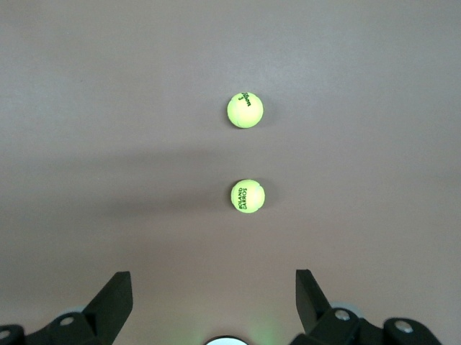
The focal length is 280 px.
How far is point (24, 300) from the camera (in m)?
0.657
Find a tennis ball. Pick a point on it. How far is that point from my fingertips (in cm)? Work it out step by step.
Where the fingertips would meet: at (213, 274), depth ≈ 16.4 cm
Tennis ball: at (245, 109), depth ≈ 50.8 cm
Forward = object depth − fingertip depth = 50.8 − 16.4 = 34.4 cm
Right of the fingertips ≈ 3.6 cm
Down from the fingertips ≈ -17.7 cm
Distance = √(forward² + right² + down²) = √(34.4² + 3.6² + (-17.7)²) = 38.9 cm
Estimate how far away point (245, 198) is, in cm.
54.8
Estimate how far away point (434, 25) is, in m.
0.535
